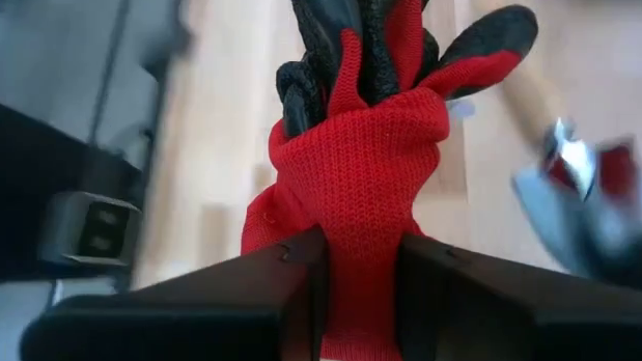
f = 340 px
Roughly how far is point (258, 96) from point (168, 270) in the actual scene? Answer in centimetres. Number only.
14.2
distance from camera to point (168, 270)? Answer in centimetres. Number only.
24.2
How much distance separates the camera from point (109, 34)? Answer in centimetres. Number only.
36.3
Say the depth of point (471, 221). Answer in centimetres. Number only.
17.0
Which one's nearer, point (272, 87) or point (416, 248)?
point (416, 248)
